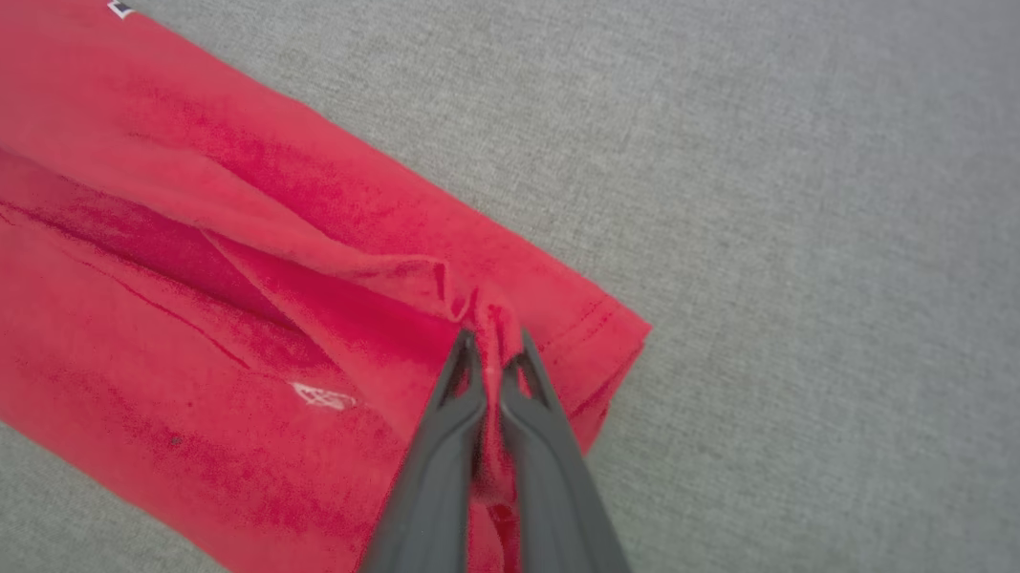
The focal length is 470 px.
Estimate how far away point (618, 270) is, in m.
0.161
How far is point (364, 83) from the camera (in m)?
0.181
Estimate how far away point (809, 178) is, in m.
0.172
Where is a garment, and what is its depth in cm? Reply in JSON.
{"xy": [189, 285], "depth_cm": 16.1}
